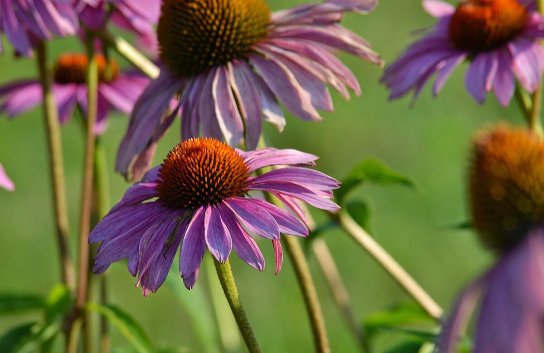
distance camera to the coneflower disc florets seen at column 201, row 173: 36.5 centimeters.
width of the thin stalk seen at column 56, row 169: 0.5 centimeters.
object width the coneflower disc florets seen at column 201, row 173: 3.0 centimeters.
